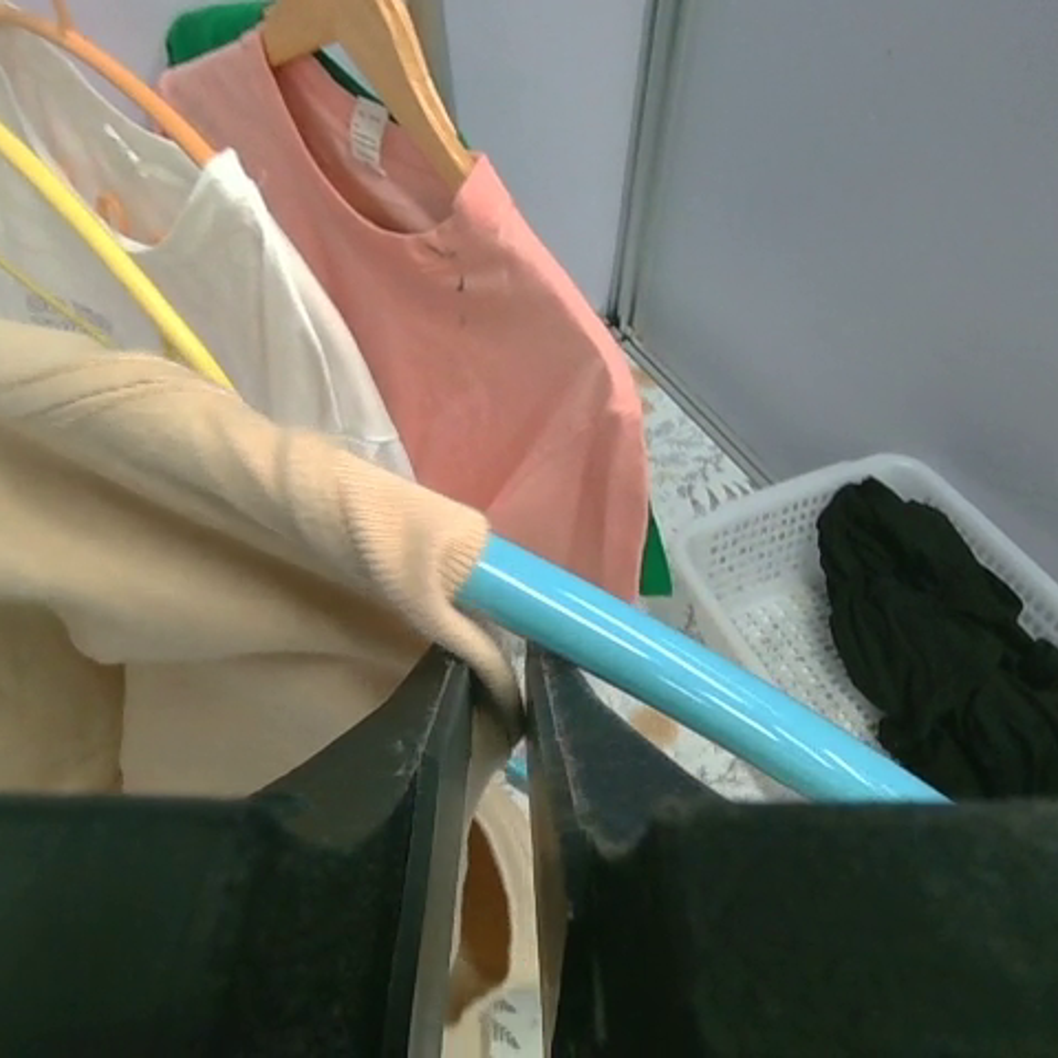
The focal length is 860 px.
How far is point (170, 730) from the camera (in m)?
0.192
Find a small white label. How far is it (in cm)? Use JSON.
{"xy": [366, 122], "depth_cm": 49.0}
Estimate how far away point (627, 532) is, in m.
0.501
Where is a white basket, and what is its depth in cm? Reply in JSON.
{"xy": [750, 560], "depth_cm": 75.2}
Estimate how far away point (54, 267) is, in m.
0.540
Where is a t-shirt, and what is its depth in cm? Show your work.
Location: (503, 380)
Opposite edges: (287, 64), (635, 589)
Span in pixels = sqrt((635 - 287)**2 + (589 - 64)**2) = 630 px
Actual span ~ 38.1 cm
Depth = focal length * actual span / span in pixels = 860 * 38.1 / 630 = 52.0 cm
